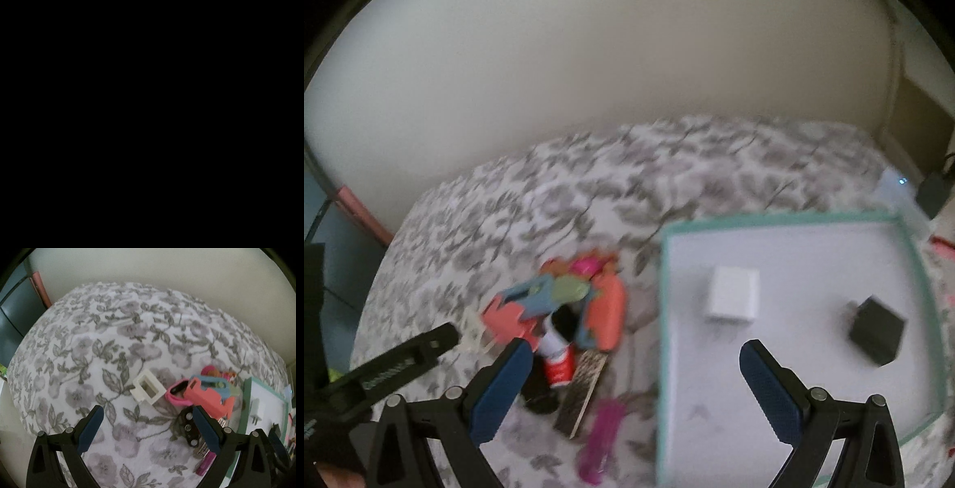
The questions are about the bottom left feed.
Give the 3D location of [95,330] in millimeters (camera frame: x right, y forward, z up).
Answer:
(-137, 263, 119)

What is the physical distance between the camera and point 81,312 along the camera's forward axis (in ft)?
1.00

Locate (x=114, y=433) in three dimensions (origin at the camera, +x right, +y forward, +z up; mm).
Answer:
(-58, 173, -101)

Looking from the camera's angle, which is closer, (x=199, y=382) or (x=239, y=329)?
(x=199, y=382)

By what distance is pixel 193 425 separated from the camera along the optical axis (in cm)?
15.0

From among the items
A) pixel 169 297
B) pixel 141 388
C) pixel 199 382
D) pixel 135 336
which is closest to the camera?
pixel 199 382

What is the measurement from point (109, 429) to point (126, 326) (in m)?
0.23

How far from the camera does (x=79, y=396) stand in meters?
0.20

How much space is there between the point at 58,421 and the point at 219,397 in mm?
302

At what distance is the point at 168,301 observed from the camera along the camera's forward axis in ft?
1.03

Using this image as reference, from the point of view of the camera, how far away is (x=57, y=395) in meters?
0.19

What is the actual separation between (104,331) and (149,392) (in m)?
0.19

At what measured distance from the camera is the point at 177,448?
0.533 feet

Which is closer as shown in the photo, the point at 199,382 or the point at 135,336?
the point at 199,382

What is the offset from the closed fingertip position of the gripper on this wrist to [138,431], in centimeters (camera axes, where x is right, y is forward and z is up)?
(-1.5, 4.5, -6.1)

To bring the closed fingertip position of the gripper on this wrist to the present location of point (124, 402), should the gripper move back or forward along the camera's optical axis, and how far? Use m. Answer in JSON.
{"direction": "forward", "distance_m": 0.065}

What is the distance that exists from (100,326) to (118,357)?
118mm

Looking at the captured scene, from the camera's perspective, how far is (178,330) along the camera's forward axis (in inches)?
10.16

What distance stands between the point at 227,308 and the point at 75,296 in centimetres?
70.0

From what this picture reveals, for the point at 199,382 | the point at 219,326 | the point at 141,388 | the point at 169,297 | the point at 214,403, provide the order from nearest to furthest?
the point at 214,403 → the point at 199,382 → the point at 141,388 → the point at 219,326 → the point at 169,297

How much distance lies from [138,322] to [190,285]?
0.979 feet

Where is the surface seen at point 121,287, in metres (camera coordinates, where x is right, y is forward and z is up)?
(-0.109, 0.365, 0.368)

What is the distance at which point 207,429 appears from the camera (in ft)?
0.24

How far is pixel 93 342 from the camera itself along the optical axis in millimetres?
245

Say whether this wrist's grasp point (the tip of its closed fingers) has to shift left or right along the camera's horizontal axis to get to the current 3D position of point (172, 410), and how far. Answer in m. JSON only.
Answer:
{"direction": "right", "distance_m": 0.045}

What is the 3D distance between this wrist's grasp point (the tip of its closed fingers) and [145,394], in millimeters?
48

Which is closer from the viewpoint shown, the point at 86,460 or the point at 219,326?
the point at 86,460
